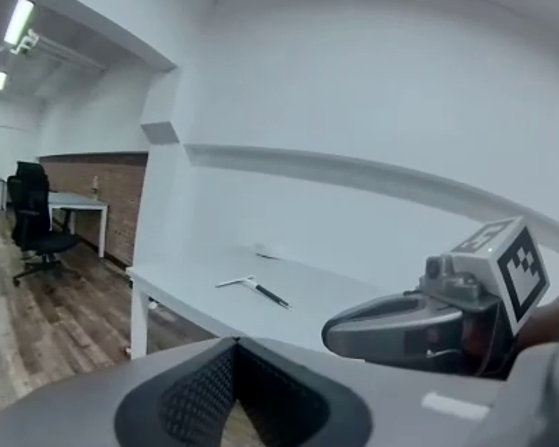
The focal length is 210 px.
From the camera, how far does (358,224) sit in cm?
139.3

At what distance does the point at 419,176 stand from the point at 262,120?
1097mm

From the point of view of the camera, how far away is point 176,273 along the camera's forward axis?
2.497 feet

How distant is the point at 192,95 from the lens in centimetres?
158.8

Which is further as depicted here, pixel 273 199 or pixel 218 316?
pixel 273 199

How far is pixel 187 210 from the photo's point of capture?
1.78 metres

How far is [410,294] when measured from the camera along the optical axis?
19.7 centimetres

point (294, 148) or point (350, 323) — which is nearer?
point (350, 323)

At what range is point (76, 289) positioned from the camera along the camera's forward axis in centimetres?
134.0

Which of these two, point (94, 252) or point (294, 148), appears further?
point (94, 252)

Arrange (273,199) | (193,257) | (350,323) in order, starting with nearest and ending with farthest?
(350,323)
(193,257)
(273,199)

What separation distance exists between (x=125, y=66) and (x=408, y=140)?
132.58 inches

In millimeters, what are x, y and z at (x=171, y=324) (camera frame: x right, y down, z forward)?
(-847, 818, 1435)

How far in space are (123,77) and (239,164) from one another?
228.9cm

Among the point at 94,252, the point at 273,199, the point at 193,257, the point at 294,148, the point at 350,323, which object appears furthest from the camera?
the point at 94,252

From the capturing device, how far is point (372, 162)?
1262mm

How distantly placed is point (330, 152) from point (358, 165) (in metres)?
0.23

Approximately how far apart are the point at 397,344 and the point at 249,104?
168.0 cm

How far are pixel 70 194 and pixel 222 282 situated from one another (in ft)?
10.71

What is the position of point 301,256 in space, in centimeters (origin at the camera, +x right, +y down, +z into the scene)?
(15.5, 23.0, 149.4)

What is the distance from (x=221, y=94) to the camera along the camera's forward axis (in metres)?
1.54

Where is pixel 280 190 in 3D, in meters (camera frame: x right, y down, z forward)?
(0.008, -0.240, 1.549)

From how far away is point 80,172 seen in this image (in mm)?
2428
